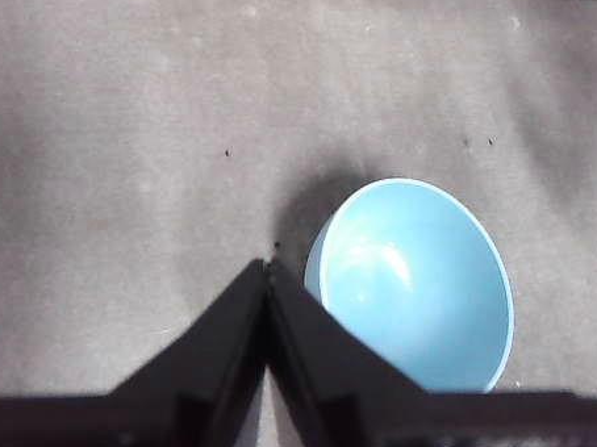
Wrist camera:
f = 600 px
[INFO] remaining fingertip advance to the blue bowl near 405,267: 20.9 cm
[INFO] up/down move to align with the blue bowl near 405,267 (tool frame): down 11.7 cm
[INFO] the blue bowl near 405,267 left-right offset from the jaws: right 8.4 cm
